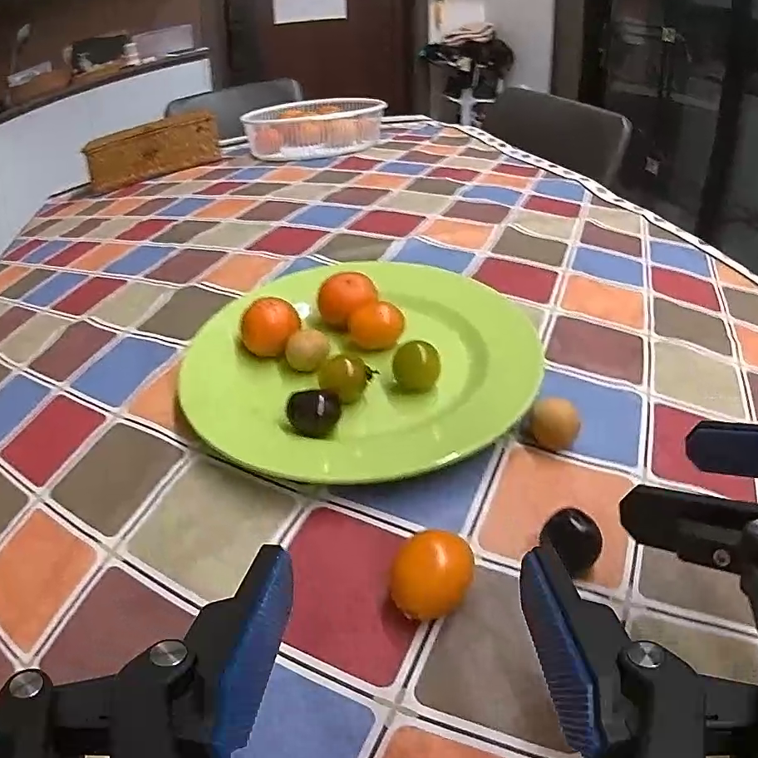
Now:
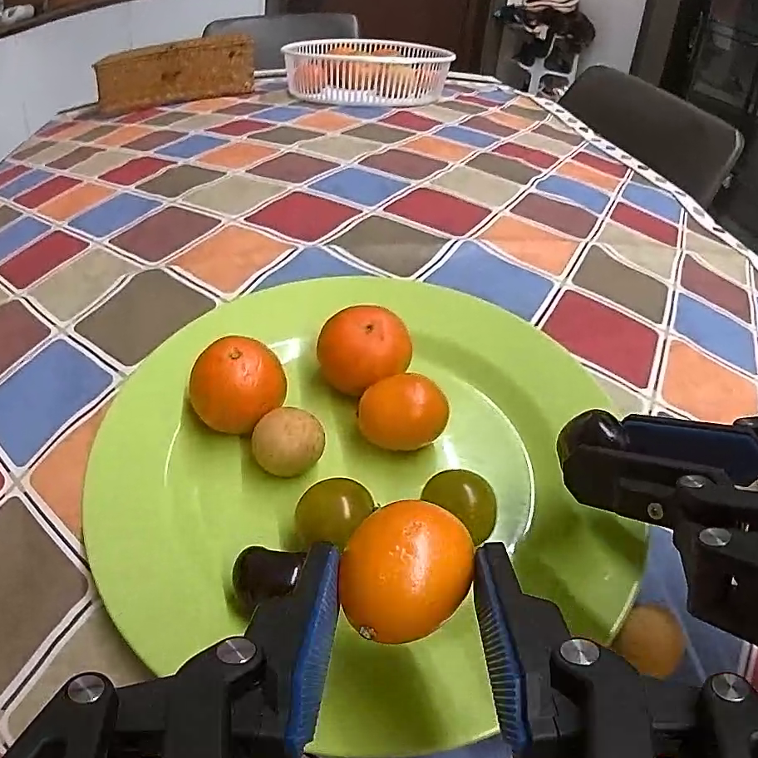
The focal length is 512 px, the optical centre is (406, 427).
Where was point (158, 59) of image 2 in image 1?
[137, 140]
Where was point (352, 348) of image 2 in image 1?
[339, 293]
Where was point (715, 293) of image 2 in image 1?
[611, 242]
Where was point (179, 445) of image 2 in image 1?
[237, 366]
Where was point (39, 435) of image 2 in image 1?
[128, 389]
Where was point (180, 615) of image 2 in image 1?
[254, 438]
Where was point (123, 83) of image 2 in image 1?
[109, 164]
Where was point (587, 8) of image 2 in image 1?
[502, 34]
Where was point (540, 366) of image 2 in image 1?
[465, 294]
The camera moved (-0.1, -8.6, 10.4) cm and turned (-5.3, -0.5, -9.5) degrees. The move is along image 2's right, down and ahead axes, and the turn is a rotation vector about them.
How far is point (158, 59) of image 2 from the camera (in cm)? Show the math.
Same point in image 1: (137, 140)
Lens distortion: too large to triangulate
Depth by eye ≈ 53.3 cm
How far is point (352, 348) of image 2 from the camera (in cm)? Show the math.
Same point in image 1: (339, 293)
Lens distortion: small
Corrected for the turn = (339, 293) rotated by (5.3, 0.5, 9.5) degrees = (369, 232)
Disparity in y = 232 - 348 = -116 px
Pixels from centre = 232 - 427 = -195 px
Depth = (focal length * move down - pixels from centre * move ahead) / disparity = (512 * (-8.6) - (-195) * 10.4) / (-116) = (-4403.2 - (-2028)) / (-116) = -2375.2 / (-116) = 20.5 cm
